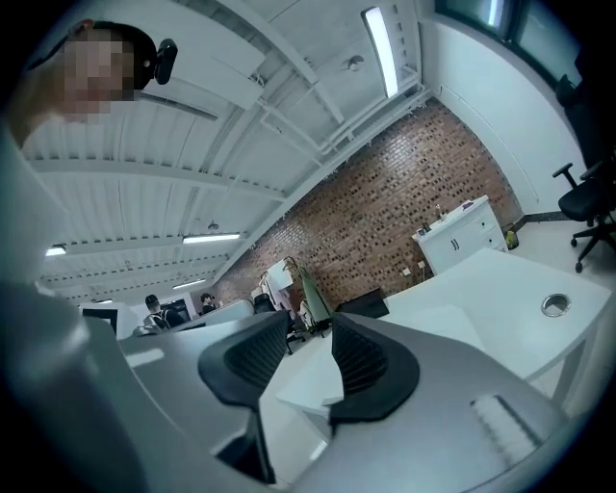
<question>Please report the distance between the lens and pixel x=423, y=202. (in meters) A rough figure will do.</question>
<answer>1.7</answer>
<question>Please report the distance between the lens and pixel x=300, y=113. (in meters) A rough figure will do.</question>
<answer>1.5</answer>
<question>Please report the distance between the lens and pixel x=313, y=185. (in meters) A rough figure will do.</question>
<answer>2.6</answer>
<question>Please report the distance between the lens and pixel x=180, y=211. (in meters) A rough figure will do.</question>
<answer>1.9</answer>
